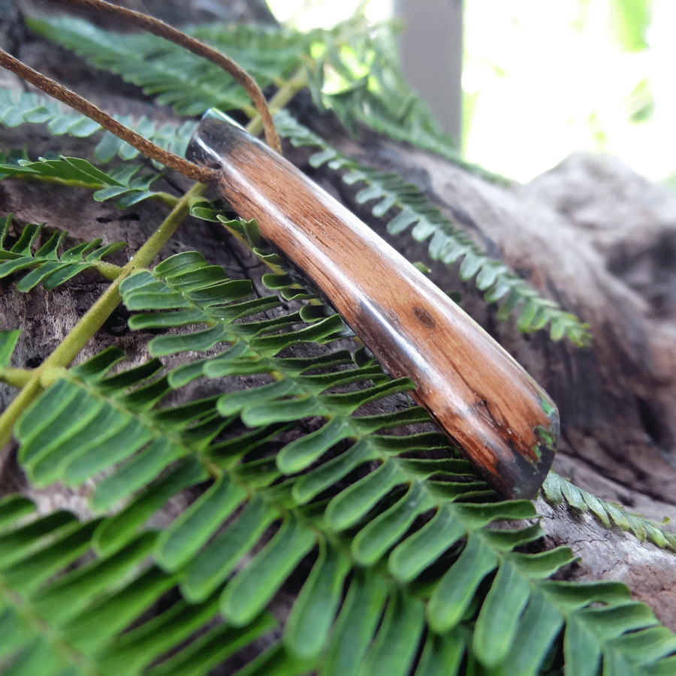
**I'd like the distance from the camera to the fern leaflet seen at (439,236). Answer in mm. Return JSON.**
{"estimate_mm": 88}

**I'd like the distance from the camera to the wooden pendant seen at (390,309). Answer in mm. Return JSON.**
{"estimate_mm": 63}

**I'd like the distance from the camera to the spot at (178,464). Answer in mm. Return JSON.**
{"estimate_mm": 54}

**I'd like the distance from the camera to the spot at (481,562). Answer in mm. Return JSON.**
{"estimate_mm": 53}

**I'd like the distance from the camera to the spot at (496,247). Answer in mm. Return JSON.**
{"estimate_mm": 109}

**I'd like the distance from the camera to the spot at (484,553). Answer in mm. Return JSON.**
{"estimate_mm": 54}

